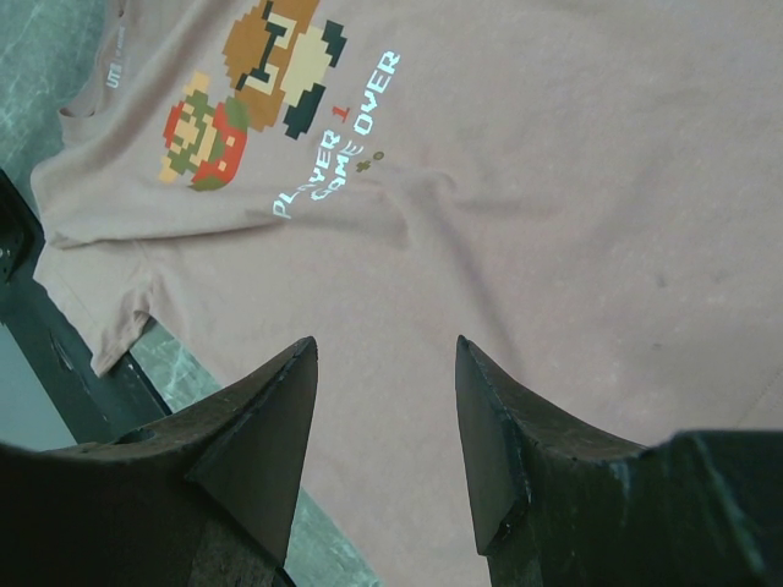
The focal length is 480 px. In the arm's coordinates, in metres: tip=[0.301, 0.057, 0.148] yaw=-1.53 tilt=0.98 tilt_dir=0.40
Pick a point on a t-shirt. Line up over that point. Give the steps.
T-shirt: at (542, 180)
Going straight down, the gripper lands at: (508, 328)
Offset right in the image ≈ 0.019 m
Offset up in the image ≈ 0.081 m
Image right, in the arm's axes = (cos(yaw), sin(yaw)) = (cos(-1.53), sin(-1.53)) = (0.041, -0.999)
Image up, in the arm's axes = (-sin(yaw), cos(yaw)) = (0.999, 0.041)
Move = offset right * image right + offset up * image up = 0.019 * (0.041, -0.999) + 0.081 * (0.999, 0.041) = (0.082, -0.016) m
New position = tip + move = (0.301, 0.057) + (0.082, -0.016) = (0.383, 0.041) m
Length of the move = sqrt(0.082^2 + (-0.016)^2) = 0.084 m
Lined up before moving (within 0.02 m)? 0.084 >= 0.02, so no
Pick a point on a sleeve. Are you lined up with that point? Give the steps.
Sleeve: at (99, 284)
Going straight down, the gripper lands at: (508, 328)
Offset right in the image ≈ -0.391 m
Offset up in the image ≈ 0.031 m
Image right, in the arm's axes = (cos(yaw), sin(yaw)) = (cos(-1.53), sin(-1.53)) = (0.041, -0.999)
Image up, in the arm's axes = (-sin(yaw), cos(yaw)) = (0.999, 0.041)
Move = offset right * image right + offset up * image up = -0.391 * (0.041, -0.999) + 0.031 * (0.999, 0.041) = (0.015, 0.392) m
New position = tip + move = (0.301, 0.057) + (0.015, 0.392) = (0.316, 0.449) m
Length of the move = sqrt(0.015^2 + 0.392^2) = 0.392 m
Lined up (within 0.02 m)? 0.392 >= 0.02, so no
